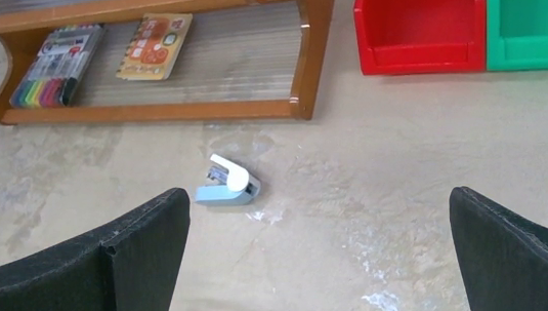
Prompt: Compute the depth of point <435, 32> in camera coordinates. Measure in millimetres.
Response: I'd say 458 millimetres.

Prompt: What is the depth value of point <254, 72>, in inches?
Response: It's roughly 21.4 inches from the lens.

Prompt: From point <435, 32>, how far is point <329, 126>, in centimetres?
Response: Around 15.3 centimetres, point to point.

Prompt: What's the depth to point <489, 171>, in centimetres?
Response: Looks like 38.0 centimetres.

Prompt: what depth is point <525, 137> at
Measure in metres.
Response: It's about 0.378 metres away.

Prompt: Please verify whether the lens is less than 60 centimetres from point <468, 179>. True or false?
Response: true

